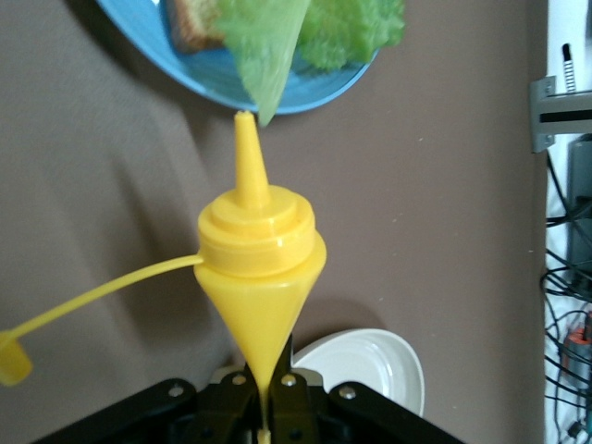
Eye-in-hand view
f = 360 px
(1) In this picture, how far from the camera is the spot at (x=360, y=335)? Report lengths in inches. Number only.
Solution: 11.2
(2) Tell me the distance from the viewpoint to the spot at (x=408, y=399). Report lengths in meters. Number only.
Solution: 0.334
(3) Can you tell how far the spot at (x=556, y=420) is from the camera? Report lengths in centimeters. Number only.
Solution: 61.0
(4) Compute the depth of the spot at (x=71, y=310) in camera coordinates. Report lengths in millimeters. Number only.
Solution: 184
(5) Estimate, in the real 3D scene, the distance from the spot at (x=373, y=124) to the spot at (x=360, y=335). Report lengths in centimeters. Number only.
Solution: 16.7
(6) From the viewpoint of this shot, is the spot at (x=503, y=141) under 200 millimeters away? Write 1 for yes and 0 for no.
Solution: 0
